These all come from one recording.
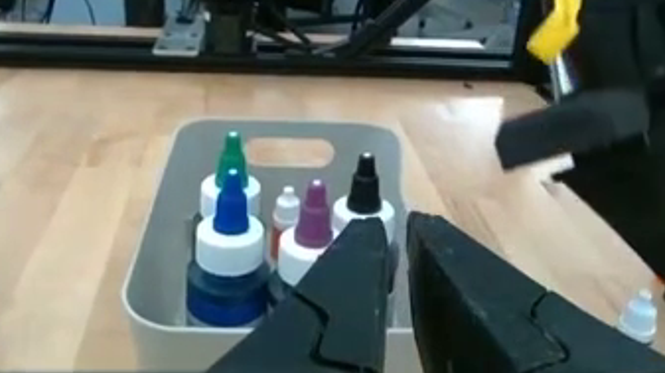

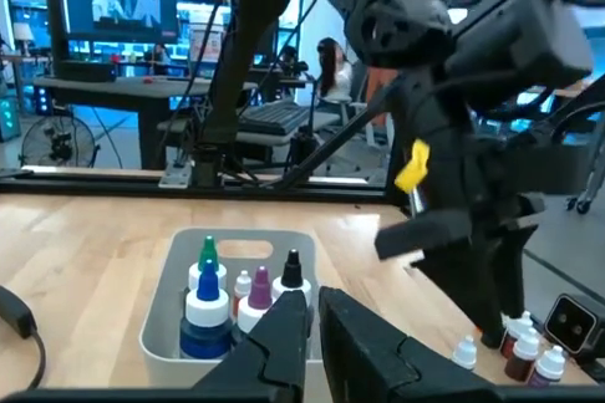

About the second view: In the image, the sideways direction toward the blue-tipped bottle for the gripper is left.
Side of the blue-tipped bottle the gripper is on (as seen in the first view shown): right
